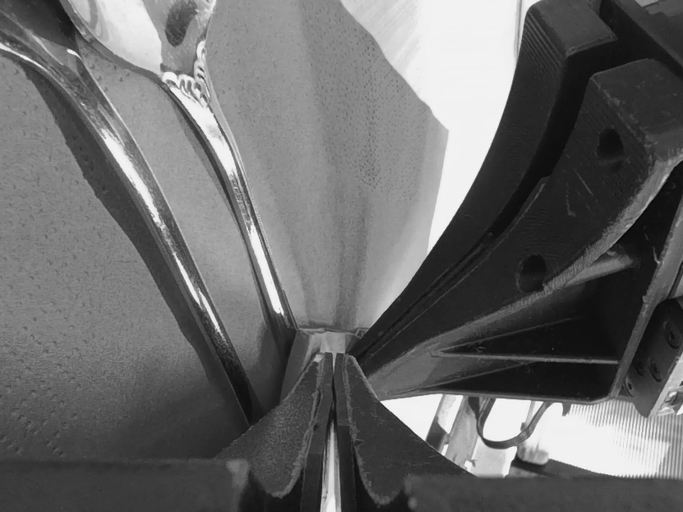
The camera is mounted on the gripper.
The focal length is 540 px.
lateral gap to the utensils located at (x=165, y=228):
left by 3.0 cm
